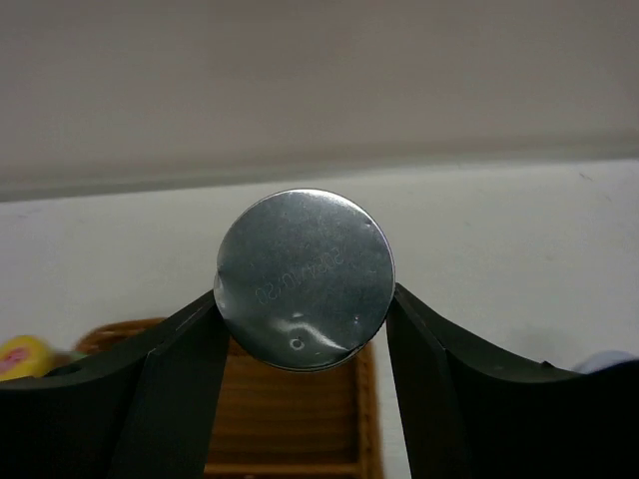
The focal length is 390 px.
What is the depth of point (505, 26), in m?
0.384
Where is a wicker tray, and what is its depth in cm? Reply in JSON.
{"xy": [285, 424], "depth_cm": 36.9}
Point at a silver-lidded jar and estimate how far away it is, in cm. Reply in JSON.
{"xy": [305, 288], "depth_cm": 11.5}
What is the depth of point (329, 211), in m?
0.121
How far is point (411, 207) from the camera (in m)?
0.498
